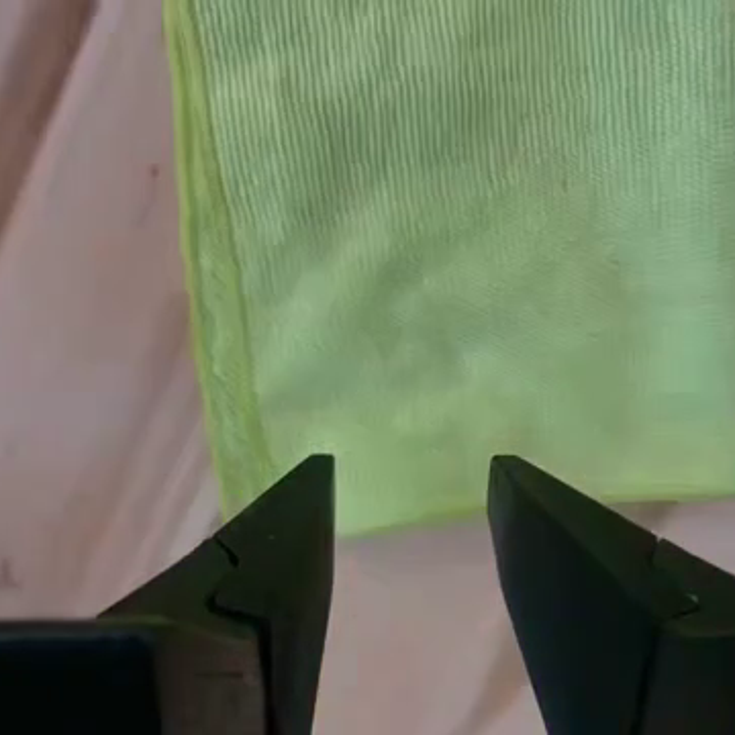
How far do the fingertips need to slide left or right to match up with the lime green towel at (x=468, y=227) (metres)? 0.018m to the right, more or less.
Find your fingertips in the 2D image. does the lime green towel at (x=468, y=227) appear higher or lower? The lime green towel at (x=468, y=227) is higher in the 2D image.
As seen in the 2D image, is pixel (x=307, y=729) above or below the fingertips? In the 2D image, pixel (x=307, y=729) is below the fingertips.
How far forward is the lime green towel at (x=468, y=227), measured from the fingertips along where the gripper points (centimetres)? 8.7cm or so.
